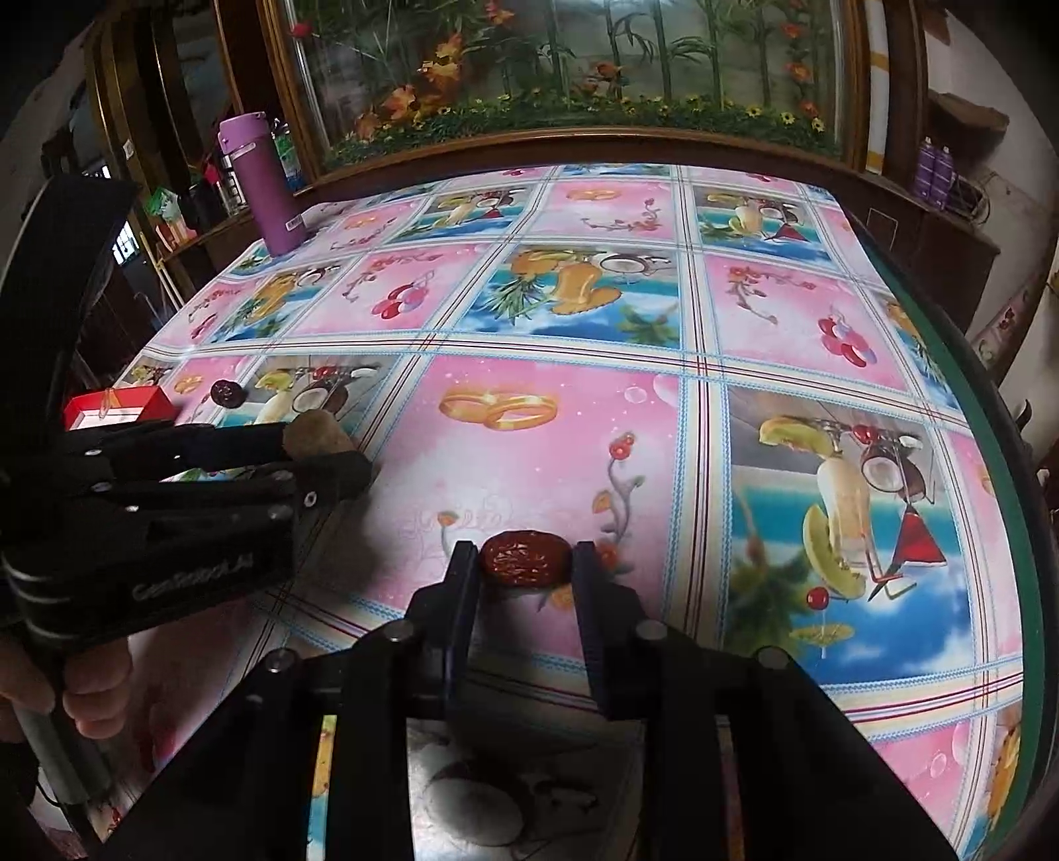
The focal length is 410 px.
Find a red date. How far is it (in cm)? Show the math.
Location: (525, 567)
Edge pixels: (524, 589), (527, 530)
Apparent span = sqrt((527 - 524)**2 + (589 - 530)**2) = 59 px
Actual span ~ 1.8 cm
Depth = focal length * actual span / apparent span = 410 * 1.8 / 59 = 12.5 cm
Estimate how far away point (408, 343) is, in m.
0.22
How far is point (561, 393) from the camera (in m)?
0.18
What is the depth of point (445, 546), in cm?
14.0
